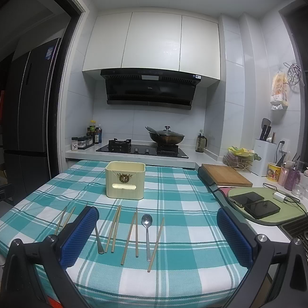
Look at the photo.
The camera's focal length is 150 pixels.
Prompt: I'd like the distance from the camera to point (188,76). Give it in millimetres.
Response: ~1117 millimeters

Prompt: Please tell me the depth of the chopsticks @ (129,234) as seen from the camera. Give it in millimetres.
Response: ~372 millimeters

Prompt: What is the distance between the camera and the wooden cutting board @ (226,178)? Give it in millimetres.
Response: ~685 millimeters

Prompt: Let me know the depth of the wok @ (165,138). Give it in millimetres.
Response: ~1206 millimeters

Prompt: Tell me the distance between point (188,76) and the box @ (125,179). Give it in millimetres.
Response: ~1038 millimeters

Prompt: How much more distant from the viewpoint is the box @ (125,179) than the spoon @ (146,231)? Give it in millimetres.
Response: ~157 millimeters

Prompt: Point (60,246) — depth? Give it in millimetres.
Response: ~58 millimeters

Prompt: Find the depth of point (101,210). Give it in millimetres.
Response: ~479 millimeters

